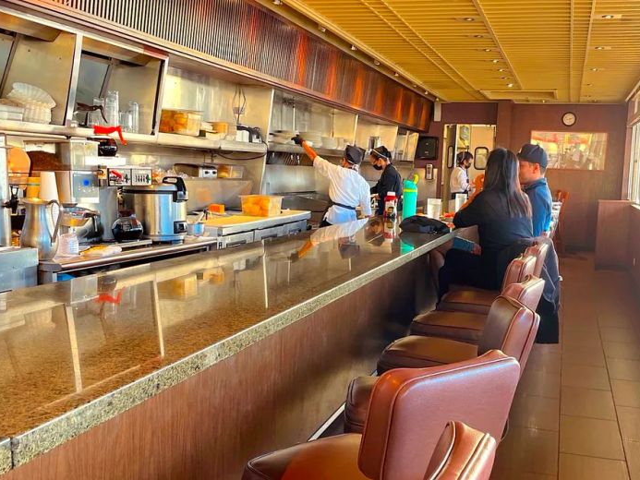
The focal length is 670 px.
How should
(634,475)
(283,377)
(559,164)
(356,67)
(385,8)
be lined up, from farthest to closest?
(559,164), (356,67), (385,8), (634,475), (283,377)

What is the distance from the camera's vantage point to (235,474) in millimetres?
2281

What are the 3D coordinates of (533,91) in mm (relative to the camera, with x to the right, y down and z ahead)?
(3857, -2680, 12190)

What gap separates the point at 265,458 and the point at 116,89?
13.4ft

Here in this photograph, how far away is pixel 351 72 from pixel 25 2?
18.2ft

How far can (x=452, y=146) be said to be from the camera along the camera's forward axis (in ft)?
48.5

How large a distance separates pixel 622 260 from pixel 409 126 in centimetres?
439

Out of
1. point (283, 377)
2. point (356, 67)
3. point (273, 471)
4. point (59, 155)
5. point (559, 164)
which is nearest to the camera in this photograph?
point (273, 471)

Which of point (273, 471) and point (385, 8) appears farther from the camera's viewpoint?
point (385, 8)

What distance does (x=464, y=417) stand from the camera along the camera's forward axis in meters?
1.32

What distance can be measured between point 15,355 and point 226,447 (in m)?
0.99

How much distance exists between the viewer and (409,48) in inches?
313

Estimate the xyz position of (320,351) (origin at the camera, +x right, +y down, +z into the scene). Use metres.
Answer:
(0.00, 0.51, 3.11)

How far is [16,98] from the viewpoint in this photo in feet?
13.0

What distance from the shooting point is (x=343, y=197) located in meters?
7.41

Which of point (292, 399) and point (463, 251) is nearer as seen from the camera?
point (292, 399)

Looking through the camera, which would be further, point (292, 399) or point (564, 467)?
point (564, 467)

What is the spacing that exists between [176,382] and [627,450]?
3.16 meters

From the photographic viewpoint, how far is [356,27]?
22.4ft

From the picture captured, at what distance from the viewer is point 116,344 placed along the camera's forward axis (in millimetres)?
1468

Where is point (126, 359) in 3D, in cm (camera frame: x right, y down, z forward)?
(-39, 24, 135)

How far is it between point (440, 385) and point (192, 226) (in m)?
4.25

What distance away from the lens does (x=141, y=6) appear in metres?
4.55
